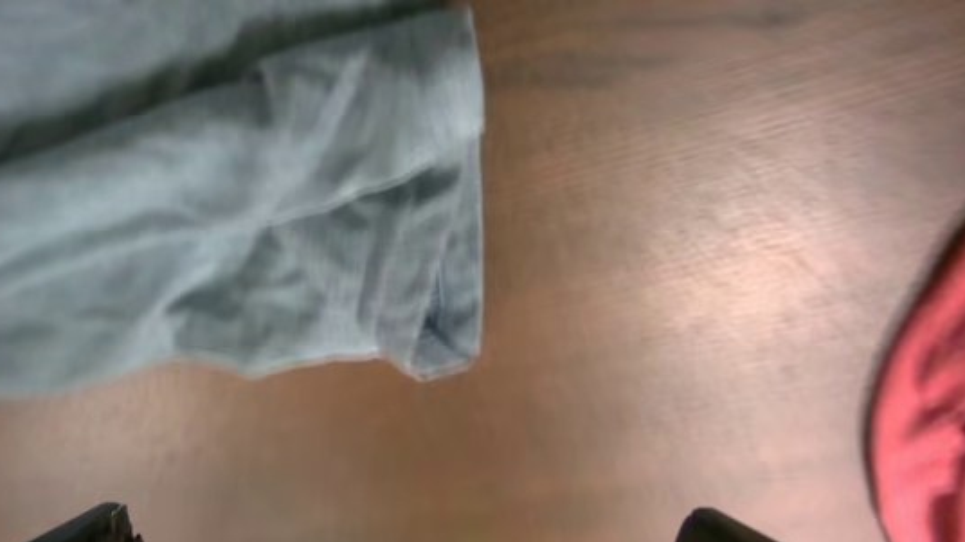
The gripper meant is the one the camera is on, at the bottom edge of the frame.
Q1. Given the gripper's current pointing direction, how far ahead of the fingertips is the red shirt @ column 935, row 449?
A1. Approx. 12.9cm

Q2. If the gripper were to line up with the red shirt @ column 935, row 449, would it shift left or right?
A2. Right

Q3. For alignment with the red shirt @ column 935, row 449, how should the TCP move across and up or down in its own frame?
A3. 22.2cm to the right, then 7.8cm down

